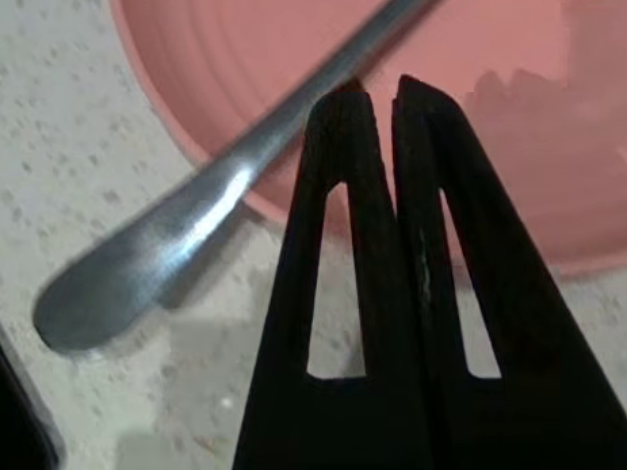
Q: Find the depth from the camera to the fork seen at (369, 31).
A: Looks like 8.1 inches.
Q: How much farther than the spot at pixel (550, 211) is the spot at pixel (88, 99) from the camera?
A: Close to 1.7 inches.
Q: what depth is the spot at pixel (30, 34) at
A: About 9.6 inches.
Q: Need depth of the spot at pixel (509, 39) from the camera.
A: Depth: 8.2 inches.
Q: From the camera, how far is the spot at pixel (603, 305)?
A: I'd estimate 7.8 inches.
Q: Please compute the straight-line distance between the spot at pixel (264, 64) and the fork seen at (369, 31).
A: About 1.1 inches.
